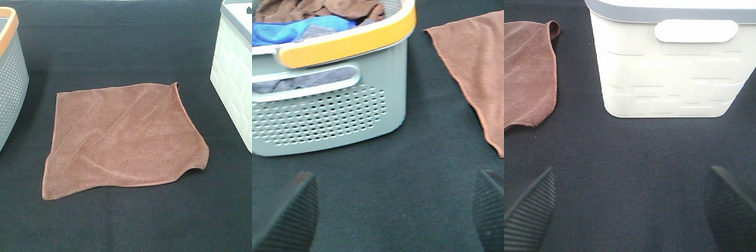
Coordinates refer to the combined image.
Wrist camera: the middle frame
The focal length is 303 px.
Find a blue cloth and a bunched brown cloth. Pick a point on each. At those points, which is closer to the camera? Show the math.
Blue cloth: at (291, 29), depth ≈ 50.0 cm
Bunched brown cloth: at (315, 0), depth ≈ 58.7 cm
Compare the depths: 50.0 < 58.7
Answer: blue cloth
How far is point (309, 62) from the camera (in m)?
0.29
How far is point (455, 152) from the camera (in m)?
0.42
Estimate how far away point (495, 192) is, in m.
0.10
